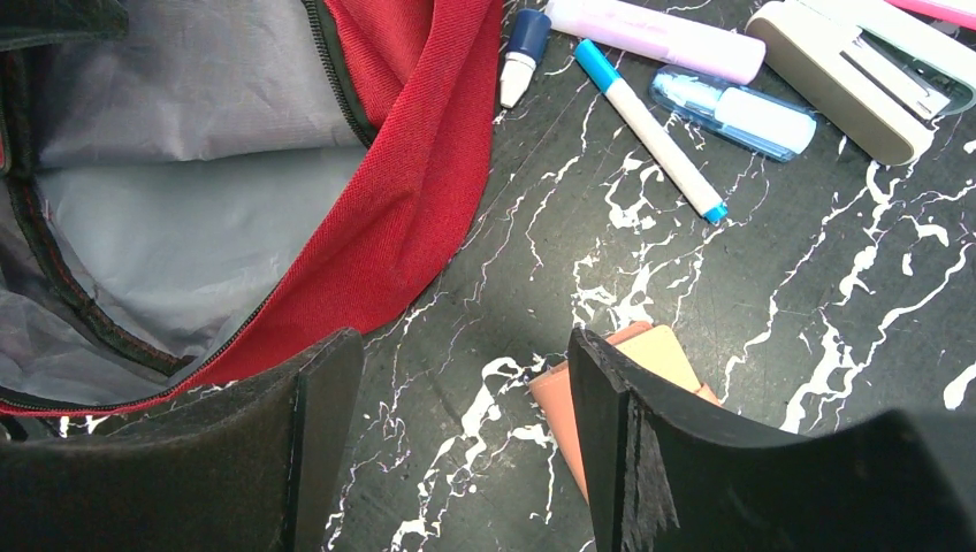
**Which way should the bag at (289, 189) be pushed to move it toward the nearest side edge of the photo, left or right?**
Left.

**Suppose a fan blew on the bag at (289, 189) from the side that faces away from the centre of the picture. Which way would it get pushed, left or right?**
Right.

